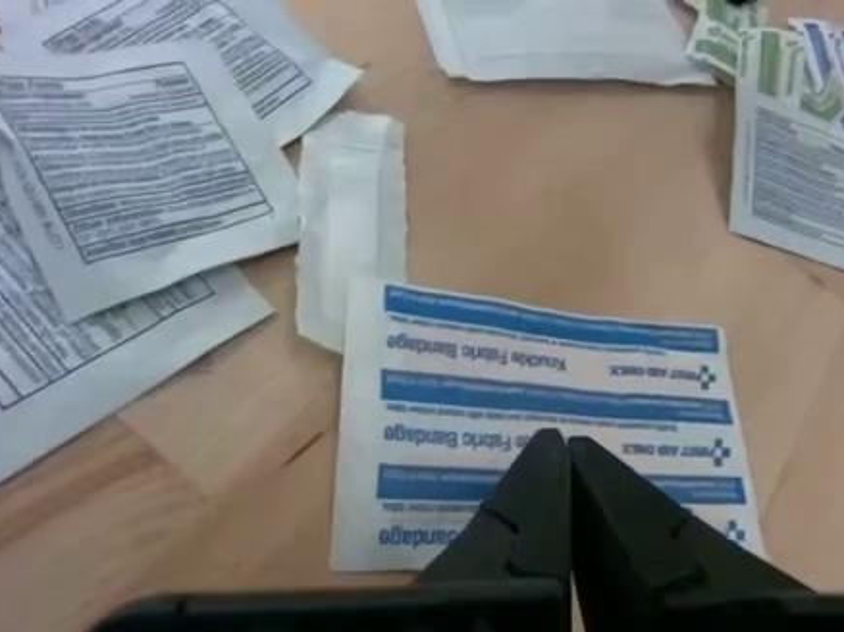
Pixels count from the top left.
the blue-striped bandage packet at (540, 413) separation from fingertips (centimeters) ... 1.8
